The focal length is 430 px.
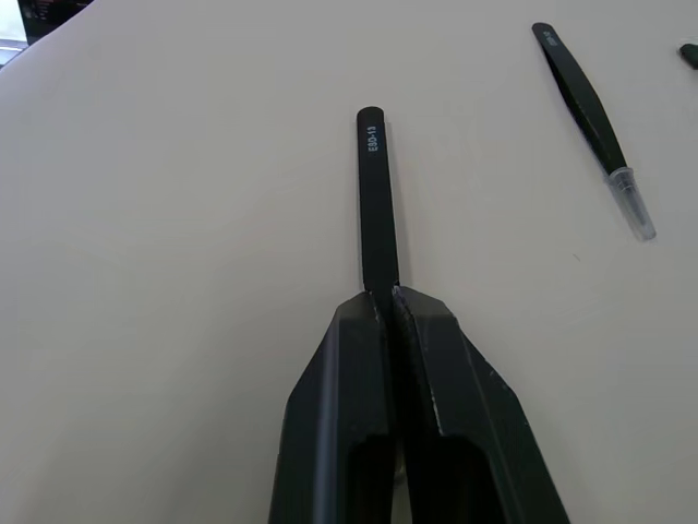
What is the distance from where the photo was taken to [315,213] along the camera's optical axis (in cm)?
11.6

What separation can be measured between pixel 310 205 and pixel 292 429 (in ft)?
0.225

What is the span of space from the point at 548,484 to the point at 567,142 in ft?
0.360

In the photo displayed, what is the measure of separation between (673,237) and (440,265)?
0.204 feet

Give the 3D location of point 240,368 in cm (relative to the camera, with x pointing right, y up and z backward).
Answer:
(-2.3, -2.3, -9.0)

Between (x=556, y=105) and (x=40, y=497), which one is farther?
(x=556, y=105)

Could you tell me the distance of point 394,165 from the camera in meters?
0.126

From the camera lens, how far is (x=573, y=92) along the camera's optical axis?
14.2 centimetres

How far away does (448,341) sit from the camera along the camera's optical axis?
0.071 meters

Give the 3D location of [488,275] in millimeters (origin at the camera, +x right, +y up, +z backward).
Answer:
(34, -4, -104)

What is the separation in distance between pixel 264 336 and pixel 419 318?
37 mm

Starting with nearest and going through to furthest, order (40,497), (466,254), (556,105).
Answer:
(40,497) < (466,254) < (556,105)

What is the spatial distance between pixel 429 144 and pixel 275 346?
0.078m

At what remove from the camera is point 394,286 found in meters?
0.100

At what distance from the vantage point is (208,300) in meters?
0.100

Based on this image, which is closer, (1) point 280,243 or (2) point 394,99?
(1) point 280,243

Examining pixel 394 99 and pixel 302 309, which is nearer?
pixel 302 309

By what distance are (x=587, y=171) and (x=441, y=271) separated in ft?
0.193

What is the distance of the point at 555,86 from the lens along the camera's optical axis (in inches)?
5.85

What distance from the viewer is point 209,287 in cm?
10.2

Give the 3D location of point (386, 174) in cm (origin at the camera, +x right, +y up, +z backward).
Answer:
(1.1, 2.4, -12.1)

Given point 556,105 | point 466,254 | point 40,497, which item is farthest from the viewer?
point 556,105

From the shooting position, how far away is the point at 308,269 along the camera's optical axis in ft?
0.346
